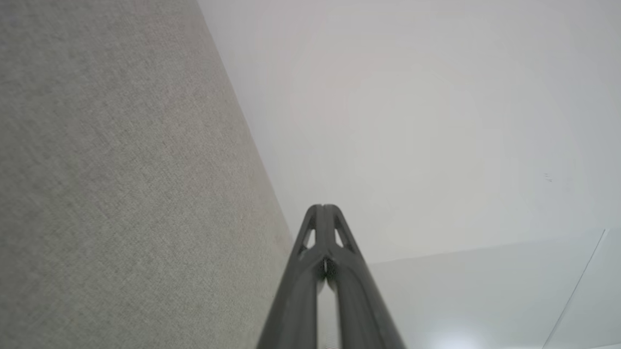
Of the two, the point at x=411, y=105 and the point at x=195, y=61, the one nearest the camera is the point at x=195, y=61.
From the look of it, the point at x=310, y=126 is 57 centimetres from the camera.
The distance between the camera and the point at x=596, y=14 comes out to 37 centimetres.
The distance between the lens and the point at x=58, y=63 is 15 centimetres.
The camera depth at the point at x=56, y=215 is 14 centimetres.
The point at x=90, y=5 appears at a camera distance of 17 centimetres.
